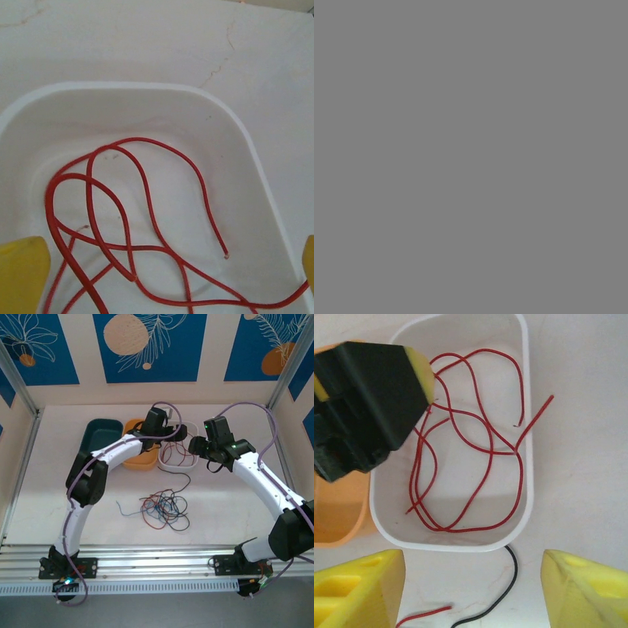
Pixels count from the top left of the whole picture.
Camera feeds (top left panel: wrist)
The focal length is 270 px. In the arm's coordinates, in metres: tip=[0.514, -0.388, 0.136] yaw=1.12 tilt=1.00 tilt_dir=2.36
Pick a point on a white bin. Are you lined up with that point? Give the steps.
White bin: at (123, 88)
Spot straight below the gripper: (104, 267)
Error right in the image ≈ -0.014 m (measured parallel to the ground, though from here the point appears right of the landing spot)
Error up in the image ≈ 0.096 m
Image right, in the arm's axes = (cos(yaw), sin(yaw)) = (cos(1.12), sin(1.12)) = (0.436, 0.900)
Image up, in the arm's axes = (-sin(yaw), cos(yaw)) = (-0.900, 0.436)
Move = error right × image right + error up × image up = -0.014 × (0.436, 0.900) + 0.096 × (-0.900, 0.436) = (-0.093, 0.029) m
New position = tip + move = (0.514, -0.388) + (-0.093, 0.029) = (0.421, -0.359) m
Length of the move = √((-0.093)² + 0.029²) = 0.097 m
Lined up (within 0.02 m)? 0.097 ≥ 0.02, so no
